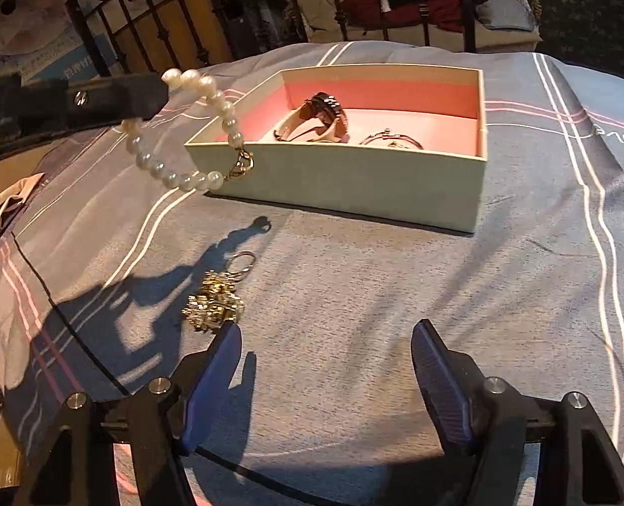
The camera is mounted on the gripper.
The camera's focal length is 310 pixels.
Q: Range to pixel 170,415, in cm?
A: 6.5
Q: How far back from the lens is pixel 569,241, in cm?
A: 12.5
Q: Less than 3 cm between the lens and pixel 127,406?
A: No.
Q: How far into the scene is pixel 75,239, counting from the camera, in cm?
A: 24.7
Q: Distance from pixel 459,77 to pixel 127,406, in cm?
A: 29.4
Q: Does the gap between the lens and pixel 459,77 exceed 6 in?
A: Yes.
